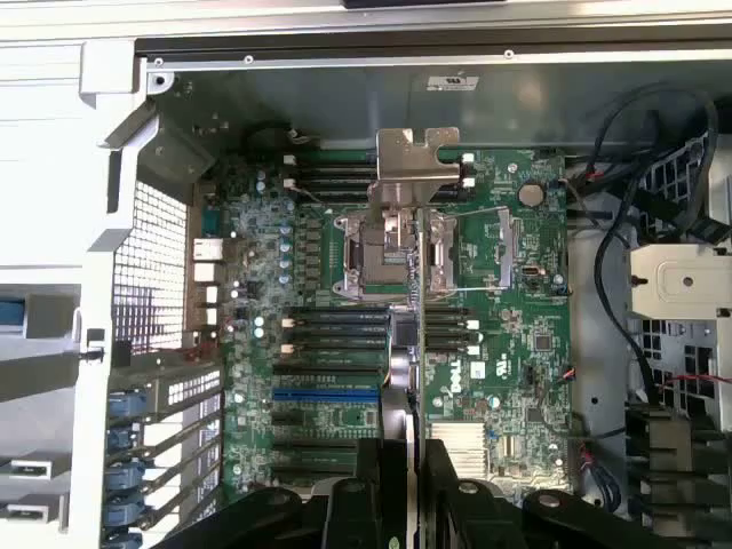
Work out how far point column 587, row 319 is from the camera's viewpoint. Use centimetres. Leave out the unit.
36.9
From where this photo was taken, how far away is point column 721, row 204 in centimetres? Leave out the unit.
28.4
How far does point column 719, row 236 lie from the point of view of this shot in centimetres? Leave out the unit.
27.5
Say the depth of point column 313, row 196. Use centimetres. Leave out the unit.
38.3
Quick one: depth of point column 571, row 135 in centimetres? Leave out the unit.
34.8
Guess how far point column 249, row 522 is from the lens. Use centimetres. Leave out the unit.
8.5
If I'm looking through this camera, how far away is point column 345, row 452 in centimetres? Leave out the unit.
36.5
